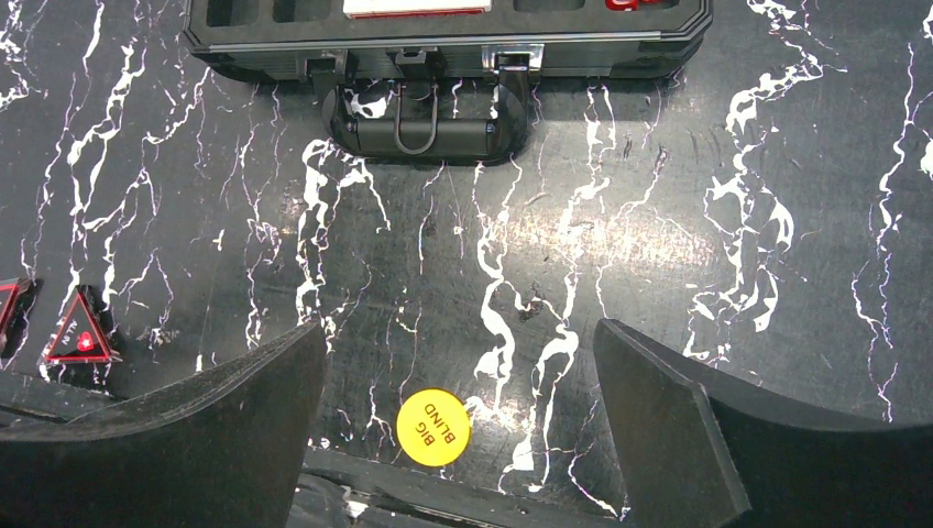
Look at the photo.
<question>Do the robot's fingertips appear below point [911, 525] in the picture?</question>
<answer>No.</answer>
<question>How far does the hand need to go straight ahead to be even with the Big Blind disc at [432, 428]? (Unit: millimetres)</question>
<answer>About 39 mm along the axis.</answer>
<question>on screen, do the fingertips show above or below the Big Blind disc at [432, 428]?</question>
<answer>In the image, the fingertips are above the Big Blind disc at [432, 428].</answer>
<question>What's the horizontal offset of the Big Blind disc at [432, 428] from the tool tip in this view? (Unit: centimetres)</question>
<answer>2.0 cm left, roughly.</answer>
